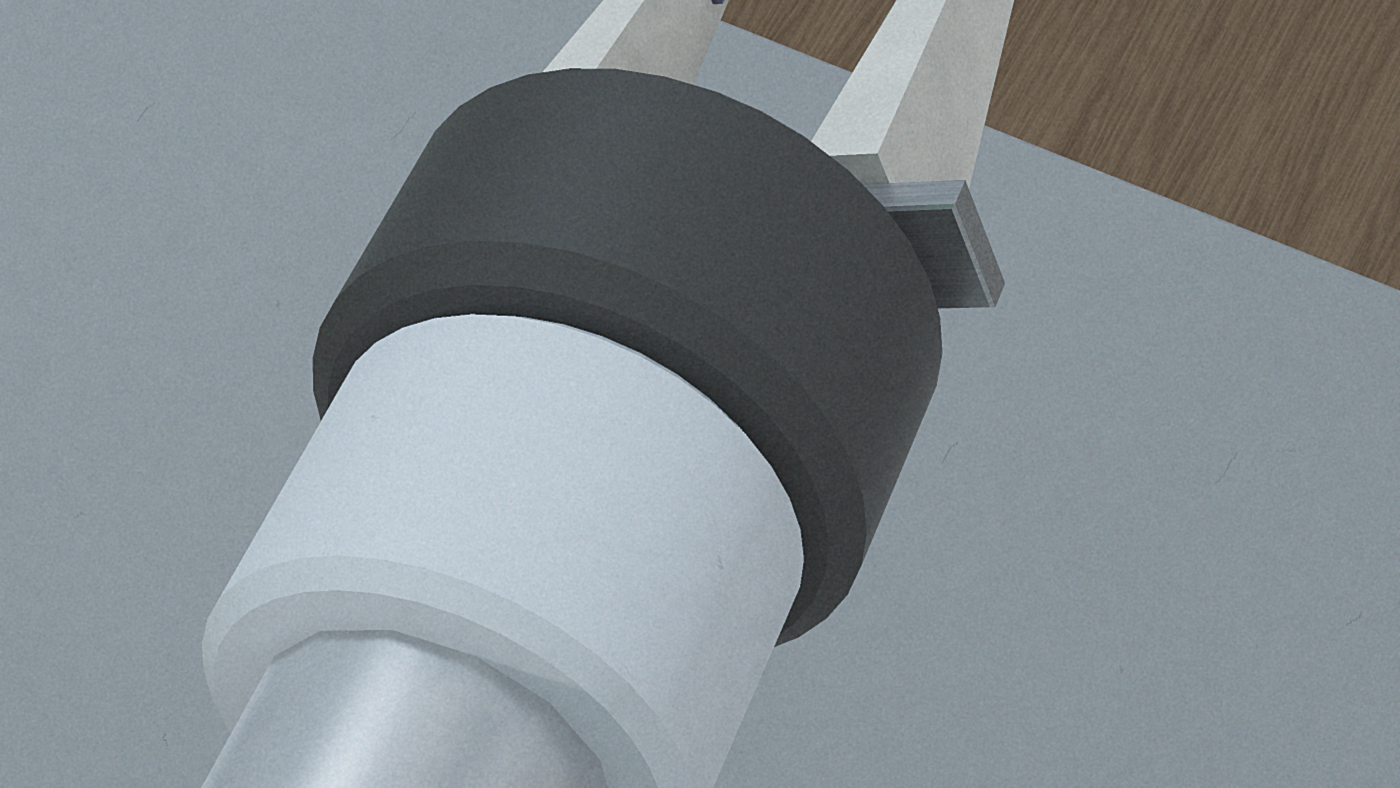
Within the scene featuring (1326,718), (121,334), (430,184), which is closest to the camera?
(430,184)

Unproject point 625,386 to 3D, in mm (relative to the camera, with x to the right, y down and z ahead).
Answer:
(-10, -1, 445)

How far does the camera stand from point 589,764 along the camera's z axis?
1.417 feet

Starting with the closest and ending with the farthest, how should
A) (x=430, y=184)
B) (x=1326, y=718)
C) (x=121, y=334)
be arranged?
(x=430, y=184)
(x=1326, y=718)
(x=121, y=334)

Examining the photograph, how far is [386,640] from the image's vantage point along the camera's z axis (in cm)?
42.8

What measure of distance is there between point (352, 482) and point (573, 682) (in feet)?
0.130

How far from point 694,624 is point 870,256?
63mm

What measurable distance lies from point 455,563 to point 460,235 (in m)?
0.054

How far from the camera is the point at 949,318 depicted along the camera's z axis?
87.1cm

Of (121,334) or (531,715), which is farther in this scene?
(121,334)

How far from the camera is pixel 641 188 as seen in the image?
45.8cm

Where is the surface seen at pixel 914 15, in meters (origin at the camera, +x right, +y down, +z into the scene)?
(0.032, -0.056, 0.512)

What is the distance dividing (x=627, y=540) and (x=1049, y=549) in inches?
16.33

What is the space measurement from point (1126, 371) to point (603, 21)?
348 millimetres

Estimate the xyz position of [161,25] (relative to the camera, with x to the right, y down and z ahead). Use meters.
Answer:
(-0.143, -0.098, 0.920)

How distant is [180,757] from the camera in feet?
2.657

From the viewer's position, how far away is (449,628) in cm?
42.4

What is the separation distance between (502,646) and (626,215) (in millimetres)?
64

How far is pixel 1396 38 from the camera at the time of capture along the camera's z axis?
73.93 inches

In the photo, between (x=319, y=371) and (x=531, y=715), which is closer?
(x=531, y=715)

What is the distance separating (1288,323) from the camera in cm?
87.0

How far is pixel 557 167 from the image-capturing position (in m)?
0.462
